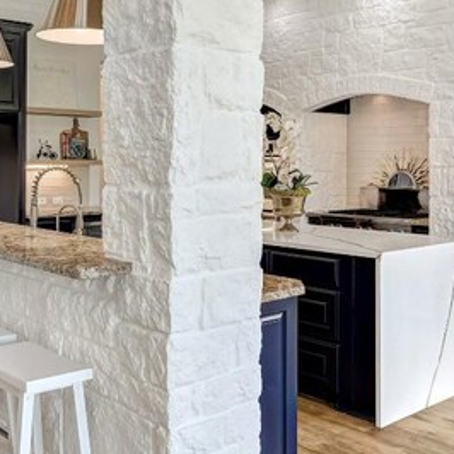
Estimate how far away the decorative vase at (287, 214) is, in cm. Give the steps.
Endpoints: (288, 190), (288, 232)
Actual span ≈ 25.1 cm
Span in pixels = 232 - 190 = 42 px
Focal length ≈ 680 px
Depth = focal length · actual span / span in pixels = 680 · 25.1 / 42 = 406.4 cm
